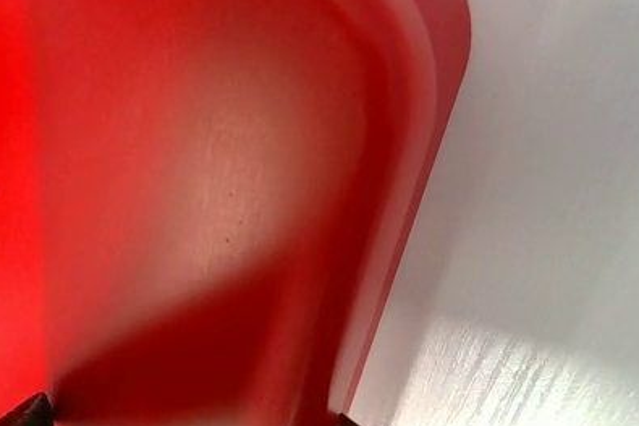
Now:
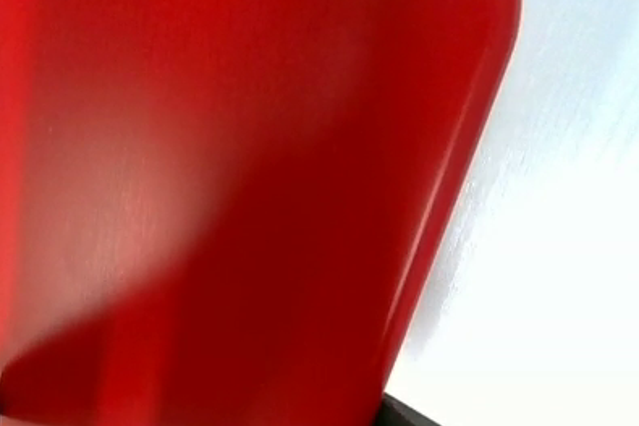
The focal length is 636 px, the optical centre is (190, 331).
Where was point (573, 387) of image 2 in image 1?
out of view
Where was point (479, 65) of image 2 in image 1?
[352, 235]
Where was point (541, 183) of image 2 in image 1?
[587, 268]
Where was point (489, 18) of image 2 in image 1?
[357, 191]
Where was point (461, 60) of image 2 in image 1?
[333, 229]
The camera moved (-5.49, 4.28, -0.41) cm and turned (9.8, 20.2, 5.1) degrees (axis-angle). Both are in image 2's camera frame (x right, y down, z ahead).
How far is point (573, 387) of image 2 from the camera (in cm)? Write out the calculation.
Same point in image 1: out of view, so can't triangulate
Depth ≈ 17.0 cm
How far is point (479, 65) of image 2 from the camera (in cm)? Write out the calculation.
Same point in image 1: (352, 235)
Lens distortion: small
Without the rotation = (352, 235) rotated by (-9.8, -20.2, -5.1) degrees = (119, 343)
Shift in x = 119 - 479 = -360 px
Pixels from centre = 119 - 190 = -71 px
Depth = (focal length · move right - pixels from centre · move ahead) / shift = (636 · (-5.49) - (-71) · (-0.41)) / (-360) = (-3491.64 - 29.11) / (-360) = -3520.75 / (-360) = 9.8 cm
